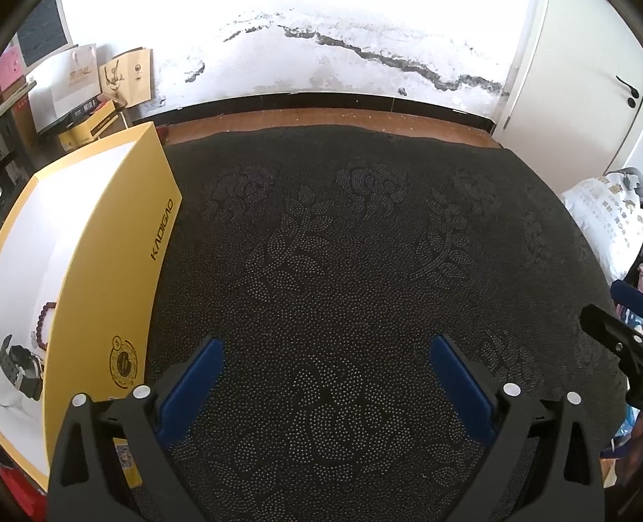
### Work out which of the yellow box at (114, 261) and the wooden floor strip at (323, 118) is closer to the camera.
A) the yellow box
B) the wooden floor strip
A) the yellow box

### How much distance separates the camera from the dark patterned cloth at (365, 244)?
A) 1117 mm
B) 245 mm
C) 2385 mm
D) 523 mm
B) 245 mm

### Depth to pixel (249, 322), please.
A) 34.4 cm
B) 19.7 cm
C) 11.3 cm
B) 19.7 cm

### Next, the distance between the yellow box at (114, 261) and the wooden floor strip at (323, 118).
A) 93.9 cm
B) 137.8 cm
B) 137.8 cm

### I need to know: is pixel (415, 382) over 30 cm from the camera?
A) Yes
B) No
B) No

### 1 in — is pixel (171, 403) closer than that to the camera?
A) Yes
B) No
B) No

